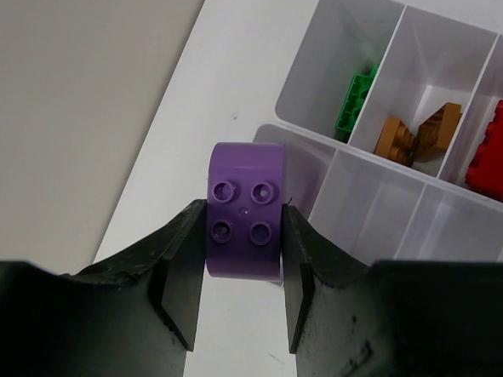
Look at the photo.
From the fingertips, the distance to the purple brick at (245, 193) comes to 1.4 cm.
